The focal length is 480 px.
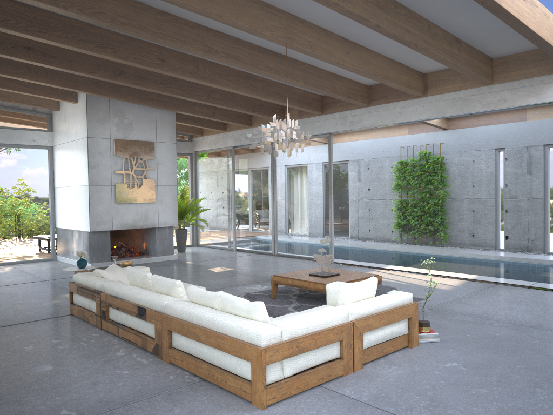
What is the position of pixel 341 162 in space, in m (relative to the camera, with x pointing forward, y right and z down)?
(15.30, 2.06, -1.42)

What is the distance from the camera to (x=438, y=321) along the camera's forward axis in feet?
17.8

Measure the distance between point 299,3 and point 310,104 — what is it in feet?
13.1

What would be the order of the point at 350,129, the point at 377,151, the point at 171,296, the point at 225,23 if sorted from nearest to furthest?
the point at 171,296
the point at 225,23
the point at 350,129
the point at 377,151

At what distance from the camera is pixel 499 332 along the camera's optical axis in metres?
4.97

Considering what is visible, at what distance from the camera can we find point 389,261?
1067cm

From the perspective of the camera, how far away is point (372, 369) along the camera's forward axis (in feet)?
13.1

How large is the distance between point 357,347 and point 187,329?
4.64 ft

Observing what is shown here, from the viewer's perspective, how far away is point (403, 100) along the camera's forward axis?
8.59 metres

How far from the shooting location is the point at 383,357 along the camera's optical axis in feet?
14.0

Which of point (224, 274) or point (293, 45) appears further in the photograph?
point (224, 274)

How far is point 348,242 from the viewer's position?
1417cm

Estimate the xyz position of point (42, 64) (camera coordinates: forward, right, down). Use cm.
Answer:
(743, -362, -222)

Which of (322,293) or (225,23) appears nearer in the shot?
(225,23)

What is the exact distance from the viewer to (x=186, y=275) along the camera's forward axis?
29.1 ft

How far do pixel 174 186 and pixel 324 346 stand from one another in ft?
26.1

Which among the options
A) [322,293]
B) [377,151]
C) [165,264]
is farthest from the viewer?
[377,151]

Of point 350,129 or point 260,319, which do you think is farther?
point 350,129

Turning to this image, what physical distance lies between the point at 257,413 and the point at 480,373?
1882 millimetres

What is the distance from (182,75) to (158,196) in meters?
3.72

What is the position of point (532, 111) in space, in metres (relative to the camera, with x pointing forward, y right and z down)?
(11.10, 5.93, -2.23)

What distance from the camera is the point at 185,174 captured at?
13.7m

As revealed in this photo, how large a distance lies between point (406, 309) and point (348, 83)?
17.6ft
